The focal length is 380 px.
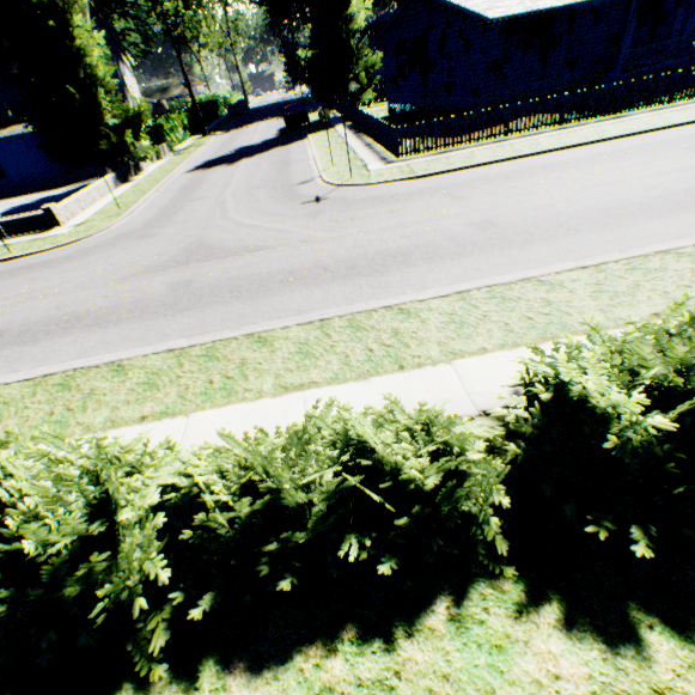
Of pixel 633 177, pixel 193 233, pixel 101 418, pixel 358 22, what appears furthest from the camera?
pixel 358 22

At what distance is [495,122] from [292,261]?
43.1 feet

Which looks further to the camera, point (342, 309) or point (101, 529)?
point (342, 309)

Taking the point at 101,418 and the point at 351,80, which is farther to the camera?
the point at 351,80

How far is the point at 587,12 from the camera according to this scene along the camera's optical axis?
23.9 meters

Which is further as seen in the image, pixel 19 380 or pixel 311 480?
pixel 19 380

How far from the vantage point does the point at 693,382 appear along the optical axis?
133 inches

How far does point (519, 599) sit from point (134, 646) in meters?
3.38

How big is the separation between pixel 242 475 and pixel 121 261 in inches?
445

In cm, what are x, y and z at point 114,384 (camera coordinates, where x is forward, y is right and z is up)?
(666, -408, -65)

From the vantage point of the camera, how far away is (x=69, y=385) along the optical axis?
684 centimetres

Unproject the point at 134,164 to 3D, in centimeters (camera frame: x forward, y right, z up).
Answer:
(2596, -1422, 1219)

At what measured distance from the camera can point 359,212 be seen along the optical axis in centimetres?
1251

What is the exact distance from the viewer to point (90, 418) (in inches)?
236

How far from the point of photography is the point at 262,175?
19911 mm

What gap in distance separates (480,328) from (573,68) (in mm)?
28579

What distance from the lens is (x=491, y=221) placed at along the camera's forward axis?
10194 mm

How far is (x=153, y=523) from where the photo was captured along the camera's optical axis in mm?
3086

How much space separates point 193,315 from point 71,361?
2531 mm

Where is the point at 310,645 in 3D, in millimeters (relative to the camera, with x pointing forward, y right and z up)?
(3207, -320, -2570)

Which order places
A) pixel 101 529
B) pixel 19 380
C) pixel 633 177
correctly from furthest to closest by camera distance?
pixel 633 177 > pixel 19 380 > pixel 101 529

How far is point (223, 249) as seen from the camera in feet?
38.4

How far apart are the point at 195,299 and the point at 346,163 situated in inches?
494
